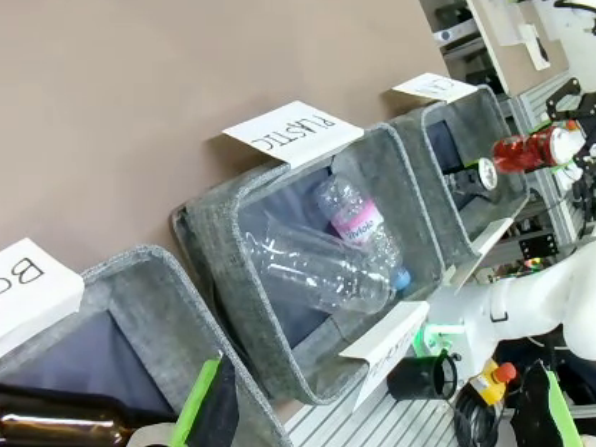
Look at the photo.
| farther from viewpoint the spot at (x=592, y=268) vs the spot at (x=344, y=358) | the spot at (x=592, y=268) |
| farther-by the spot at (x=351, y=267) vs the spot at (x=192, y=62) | 10 cm |
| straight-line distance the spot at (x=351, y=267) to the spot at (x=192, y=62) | 32 cm |
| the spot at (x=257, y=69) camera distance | 63 cm |
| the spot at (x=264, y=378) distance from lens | 50 cm |
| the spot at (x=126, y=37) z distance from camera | 51 cm |
